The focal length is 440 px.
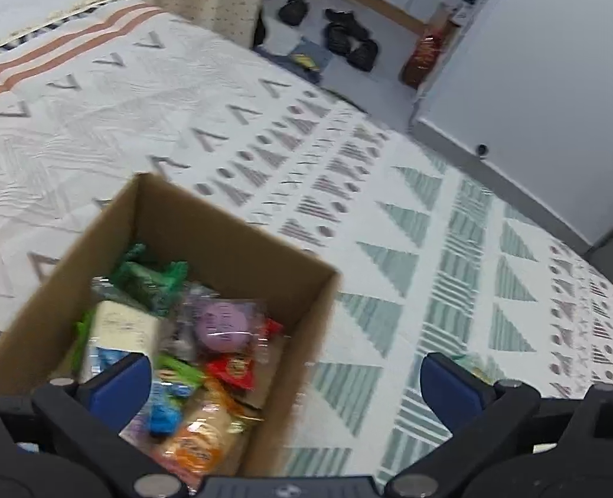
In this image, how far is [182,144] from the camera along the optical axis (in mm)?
455

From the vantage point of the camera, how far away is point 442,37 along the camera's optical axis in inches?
65.32

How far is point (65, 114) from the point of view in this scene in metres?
0.417

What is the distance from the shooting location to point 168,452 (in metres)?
0.232

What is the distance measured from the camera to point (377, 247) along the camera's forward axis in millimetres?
468

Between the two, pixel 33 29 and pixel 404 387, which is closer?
pixel 404 387

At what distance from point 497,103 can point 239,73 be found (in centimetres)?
117.2

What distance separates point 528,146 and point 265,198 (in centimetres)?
136.1

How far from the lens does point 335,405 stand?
0.333 meters

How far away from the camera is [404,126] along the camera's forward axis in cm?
160.2

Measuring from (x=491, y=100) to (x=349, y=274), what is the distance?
4.249ft

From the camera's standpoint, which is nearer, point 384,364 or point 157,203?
point 157,203

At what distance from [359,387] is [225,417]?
0.438ft

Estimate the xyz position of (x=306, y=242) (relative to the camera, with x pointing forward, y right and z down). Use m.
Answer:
(0.431, 0.000, -0.006)

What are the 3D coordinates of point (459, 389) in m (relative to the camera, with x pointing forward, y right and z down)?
(0.111, 0.042, 0.038)

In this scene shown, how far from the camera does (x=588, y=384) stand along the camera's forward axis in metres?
0.463

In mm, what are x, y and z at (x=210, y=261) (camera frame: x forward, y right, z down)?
(308, -68, 9)

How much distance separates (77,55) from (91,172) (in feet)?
0.779

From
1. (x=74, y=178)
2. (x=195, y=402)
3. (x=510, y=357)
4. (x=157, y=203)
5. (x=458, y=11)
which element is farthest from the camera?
(x=458, y=11)

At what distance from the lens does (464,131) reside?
153.8cm

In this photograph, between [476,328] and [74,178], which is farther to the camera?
[476,328]

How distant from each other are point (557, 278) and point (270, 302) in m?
0.464

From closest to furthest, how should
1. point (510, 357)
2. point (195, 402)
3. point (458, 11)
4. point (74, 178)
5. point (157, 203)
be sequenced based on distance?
1. point (195, 402)
2. point (157, 203)
3. point (74, 178)
4. point (510, 357)
5. point (458, 11)
